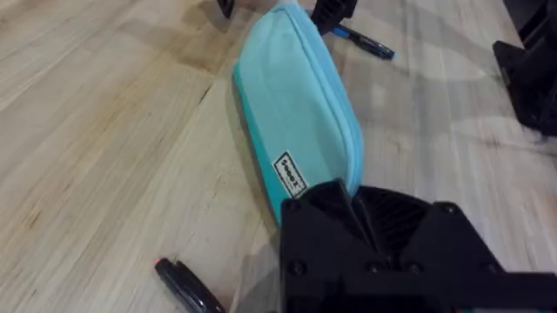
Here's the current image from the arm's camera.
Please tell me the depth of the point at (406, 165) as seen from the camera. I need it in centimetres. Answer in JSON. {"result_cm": 32.7}
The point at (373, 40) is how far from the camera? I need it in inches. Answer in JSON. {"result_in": 17.3}
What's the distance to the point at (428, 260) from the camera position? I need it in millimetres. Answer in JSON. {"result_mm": 104}
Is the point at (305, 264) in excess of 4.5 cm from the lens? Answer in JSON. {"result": true}
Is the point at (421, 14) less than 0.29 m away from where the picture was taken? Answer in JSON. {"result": false}
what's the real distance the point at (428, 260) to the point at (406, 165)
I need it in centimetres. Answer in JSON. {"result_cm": 23.9}
